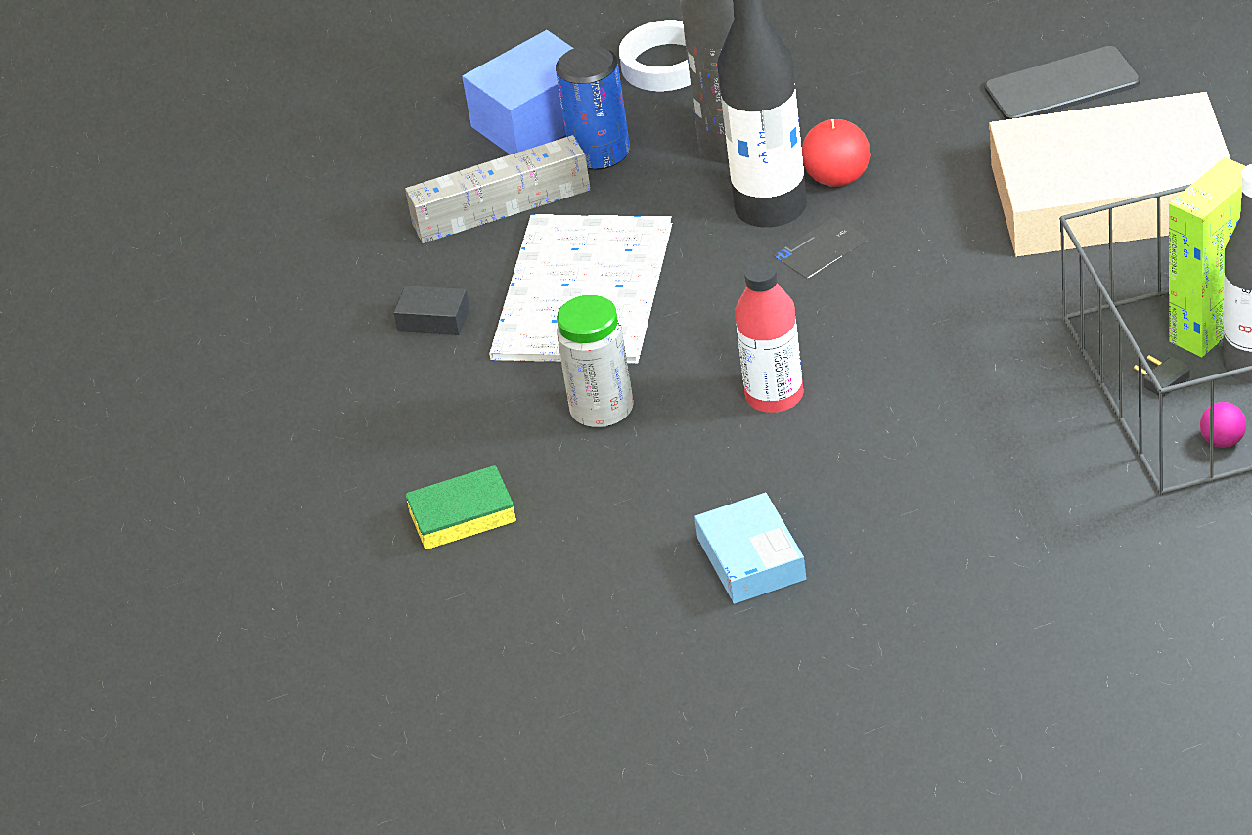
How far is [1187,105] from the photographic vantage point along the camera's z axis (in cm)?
329.8

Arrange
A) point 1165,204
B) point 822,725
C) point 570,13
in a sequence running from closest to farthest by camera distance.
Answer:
1. point 822,725
2. point 1165,204
3. point 570,13

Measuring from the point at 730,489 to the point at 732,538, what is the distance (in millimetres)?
102

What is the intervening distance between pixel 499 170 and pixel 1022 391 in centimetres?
63.0

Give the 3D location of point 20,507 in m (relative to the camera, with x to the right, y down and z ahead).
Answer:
(-0.594, 0.089, 3.137)

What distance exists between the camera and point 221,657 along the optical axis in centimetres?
295.1

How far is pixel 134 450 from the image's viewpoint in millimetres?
3180

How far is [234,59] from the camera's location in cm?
366.3

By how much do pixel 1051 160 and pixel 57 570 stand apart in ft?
3.531

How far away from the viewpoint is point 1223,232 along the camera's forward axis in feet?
9.916

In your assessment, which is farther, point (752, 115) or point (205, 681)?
point (752, 115)

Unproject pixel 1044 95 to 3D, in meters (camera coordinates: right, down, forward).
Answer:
(0.447, -0.344, 3.421)

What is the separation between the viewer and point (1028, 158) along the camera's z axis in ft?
10.704

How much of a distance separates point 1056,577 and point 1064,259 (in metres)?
0.366

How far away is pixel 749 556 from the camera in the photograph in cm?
292.5

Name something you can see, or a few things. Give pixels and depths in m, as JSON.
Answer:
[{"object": "sponge", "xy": [461, 506], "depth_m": 3.027}, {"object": "ball", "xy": [1224, 424], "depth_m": 2.972}]

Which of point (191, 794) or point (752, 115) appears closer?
point (191, 794)

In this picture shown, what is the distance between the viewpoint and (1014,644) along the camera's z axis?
2.847 m
